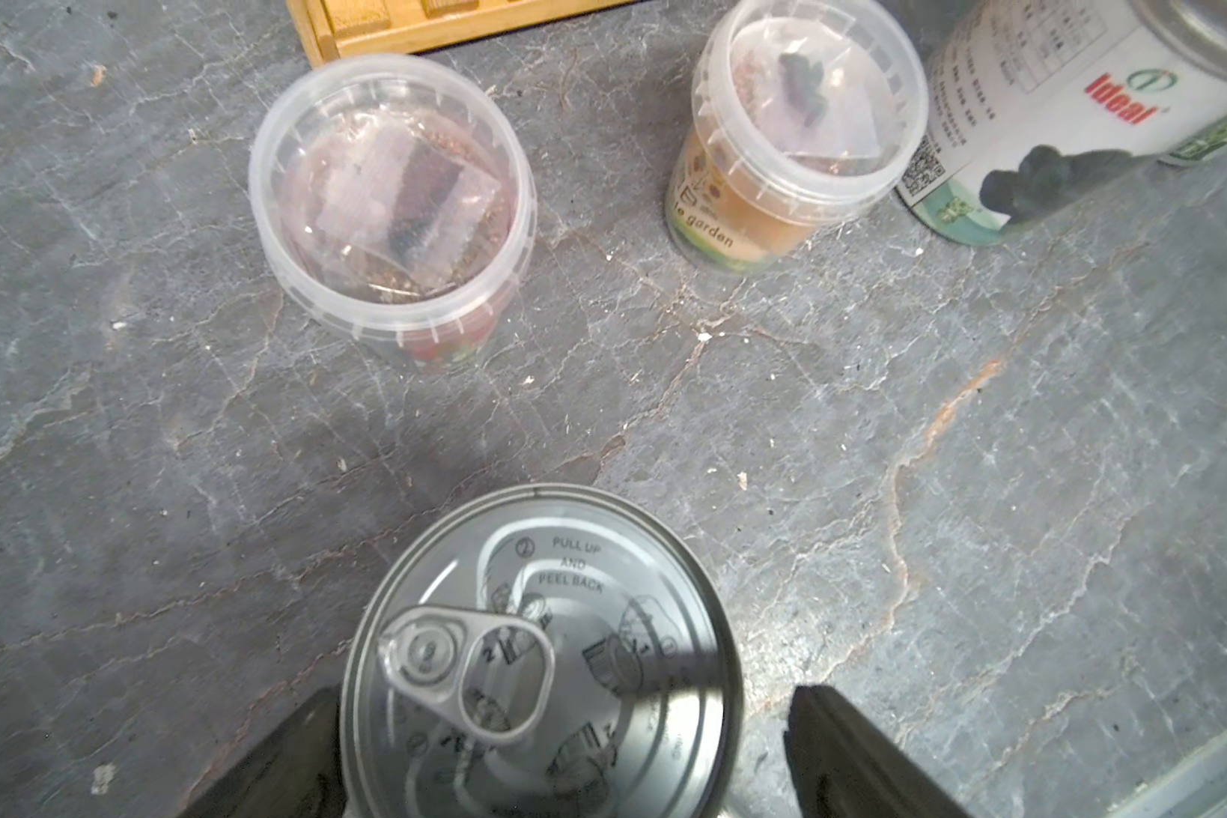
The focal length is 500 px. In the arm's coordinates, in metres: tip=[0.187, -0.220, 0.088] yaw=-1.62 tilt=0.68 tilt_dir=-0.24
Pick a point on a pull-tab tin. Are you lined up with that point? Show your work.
Pull-tab tin: at (538, 684)
Spot straight below the gripper: (566, 719)
Gap right in the image ≈ -0.006 m
Gap up in the image ≈ 0.007 m
Image right, in the arm's axes = (cos(yaw), sin(yaw)) = (cos(-1.62), sin(-1.62)) = (-0.049, -0.999)
Image up, in the arm's axes = (-sin(yaw), cos(yaw)) = (0.999, -0.049)
Move = gap right * image right + gap up * image up = -0.006 * (-0.049, -0.999) + 0.007 * (0.999, -0.049) = (0.007, 0.006) m
Target = tip + move = (0.187, -0.220) + (0.007, 0.006) = (0.194, -0.214) m
Distance to move = sqrt(0.007^2 + 0.006^2) = 0.009 m
Lined up (within 0.02 m)? 0.009 < 0.02, so yes
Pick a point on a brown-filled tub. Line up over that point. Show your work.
Brown-filled tub: at (796, 132)
Spot straight below the gripper: (566, 719)
Gap right in the image ≈ 0.071 m
Gap up in the image ≈ 0.142 m
Image right, in the arm's axes = (cos(yaw), sin(yaw)) = (cos(-1.62), sin(-1.62)) = (-0.049, -0.999)
Image up, in the arm's axes = (-sin(yaw), cos(yaw)) = (0.999, -0.049)
Move = gap right * image right + gap up * image up = 0.071 * (-0.049, -0.999) + 0.142 * (0.999, -0.049) = (0.138, -0.078) m
Target = tip + move = (0.187, -0.220) + (0.138, -0.078) = (0.325, -0.298) m
Distance to move = sqrt(0.138^2 + (-0.078)^2) = 0.159 m
Already lined up (within 0.02 m)? 0.159 >= 0.02, so no
